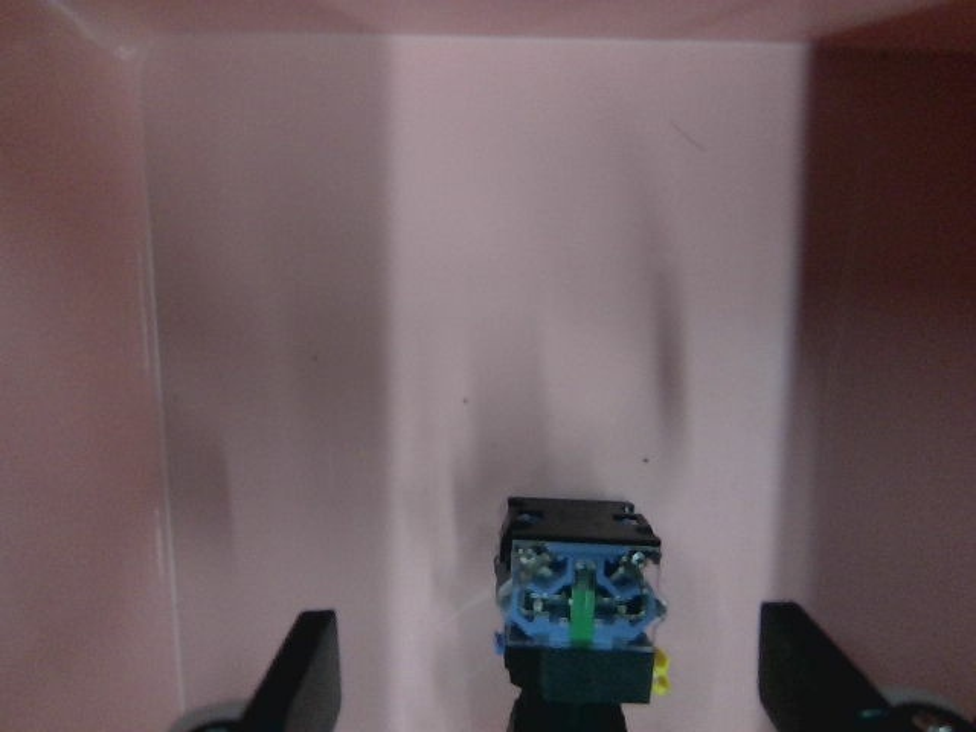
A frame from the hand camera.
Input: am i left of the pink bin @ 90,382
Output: no
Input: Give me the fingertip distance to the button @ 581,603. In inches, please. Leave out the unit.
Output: 0.5
